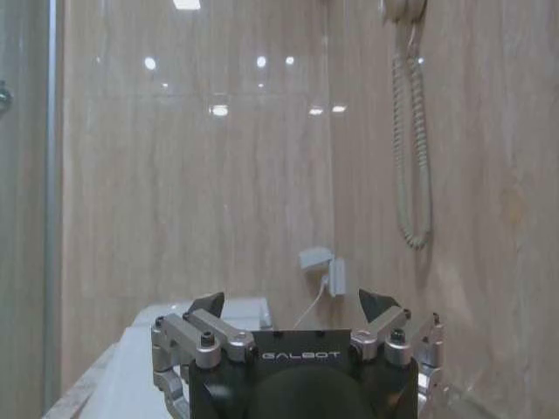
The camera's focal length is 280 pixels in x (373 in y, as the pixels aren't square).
What is the distance between the camera and the wall plug at pixel 338,277? Answer: Depth: 950 mm.
What's nearer the camera in this picture, pixel 486,47 or pixel 116,250? Answer: That would be pixel 486,47.
Tell me the distance between the wall plug at pixel 338,277 and pixel 208,280. Answer: I'd say 480 mm.
How far does the camera sit from pixel 285,84? Answer: 1095 mm, roughly.
How far does pixel 89,228 lie from the point of view of this shot? Answer: About 1036 mm.
So how far is pixel 285,84 from pixel 116,250? Answer: Around 790 mm.
Estimate the distance between the camera and pixel 208,280. Answer: 1058 mm from the camera.
Pixel 297,233 is how far from the camera? Answer: Pixel 297,233 sits about 1019 mm away.
